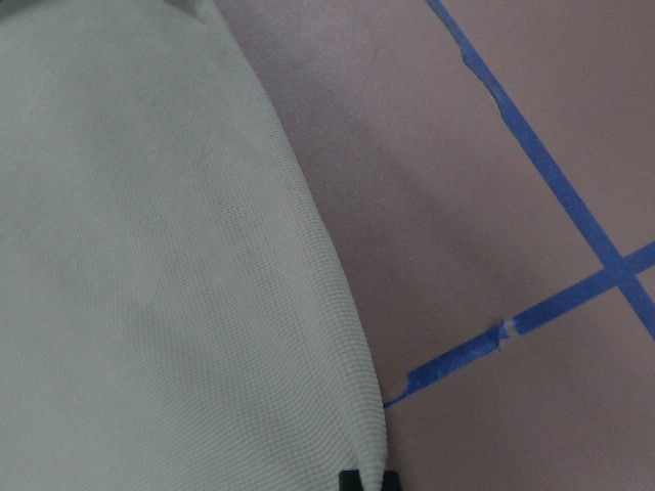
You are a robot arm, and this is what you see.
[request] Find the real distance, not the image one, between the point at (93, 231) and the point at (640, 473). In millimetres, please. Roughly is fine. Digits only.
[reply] 308
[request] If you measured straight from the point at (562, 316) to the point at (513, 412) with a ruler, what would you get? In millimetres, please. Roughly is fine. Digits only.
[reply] 53
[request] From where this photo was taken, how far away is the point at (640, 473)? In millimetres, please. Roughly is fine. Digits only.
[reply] 213
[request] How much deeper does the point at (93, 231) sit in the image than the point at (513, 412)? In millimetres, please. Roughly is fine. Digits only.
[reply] 50
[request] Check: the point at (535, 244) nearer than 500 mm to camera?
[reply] yes
